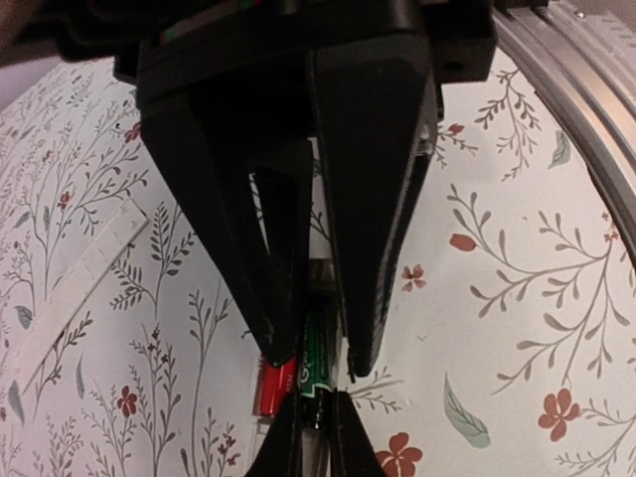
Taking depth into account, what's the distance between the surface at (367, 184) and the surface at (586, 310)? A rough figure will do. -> Around 5 in.
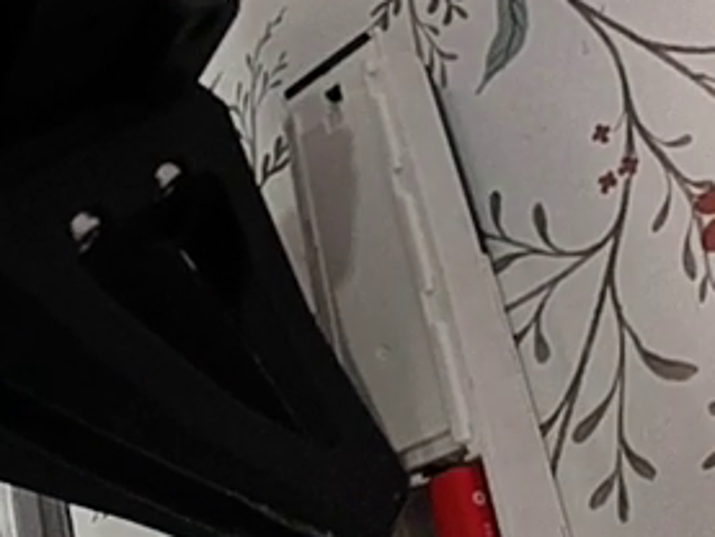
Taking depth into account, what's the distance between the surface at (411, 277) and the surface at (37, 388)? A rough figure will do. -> Around 3 in.
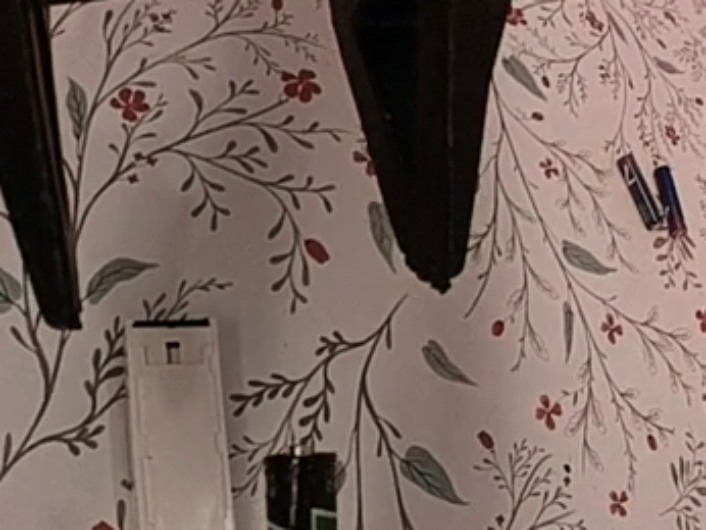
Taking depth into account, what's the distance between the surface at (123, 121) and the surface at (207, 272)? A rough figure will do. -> Around 3 in.
